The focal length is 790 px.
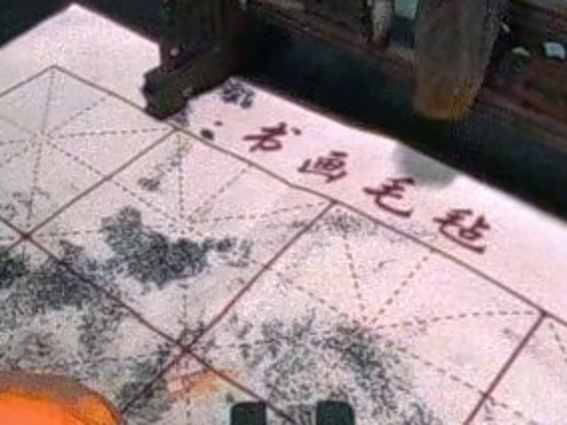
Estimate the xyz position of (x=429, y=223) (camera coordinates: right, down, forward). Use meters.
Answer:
(0.063, 0.004, 0.344)

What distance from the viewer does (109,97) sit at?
423mm

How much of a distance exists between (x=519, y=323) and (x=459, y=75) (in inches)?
3.82

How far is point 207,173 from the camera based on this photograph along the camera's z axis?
1.233 ft

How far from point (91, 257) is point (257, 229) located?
0.073 metres

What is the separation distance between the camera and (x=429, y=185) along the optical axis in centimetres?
36.1

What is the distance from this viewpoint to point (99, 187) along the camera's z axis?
0.371 m

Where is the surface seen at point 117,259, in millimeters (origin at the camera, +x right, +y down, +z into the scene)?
(-71, 20, 337)

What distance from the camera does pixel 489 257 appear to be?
329 mm

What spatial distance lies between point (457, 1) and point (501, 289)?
0.117 meters

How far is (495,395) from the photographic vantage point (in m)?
0.283

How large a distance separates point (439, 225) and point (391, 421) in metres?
0.097

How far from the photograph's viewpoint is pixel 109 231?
1.148ft

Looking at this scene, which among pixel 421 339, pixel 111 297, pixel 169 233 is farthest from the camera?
pixel 169 233

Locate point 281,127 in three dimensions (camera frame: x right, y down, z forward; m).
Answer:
(-0.001, -0.043, 0.398)

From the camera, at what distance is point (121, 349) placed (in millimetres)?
305

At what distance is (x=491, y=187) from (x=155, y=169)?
157 millimetres

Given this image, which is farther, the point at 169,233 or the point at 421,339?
the point at 169,233

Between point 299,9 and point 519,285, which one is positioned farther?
point 299,9

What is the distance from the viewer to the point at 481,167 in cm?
36.9

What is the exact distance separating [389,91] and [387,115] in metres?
0.021

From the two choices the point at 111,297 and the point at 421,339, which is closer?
the point at 421,339

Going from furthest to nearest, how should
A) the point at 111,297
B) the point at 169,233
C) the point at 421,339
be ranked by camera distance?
the point at 169,233 > the point at 111,297 > the point at 421,339
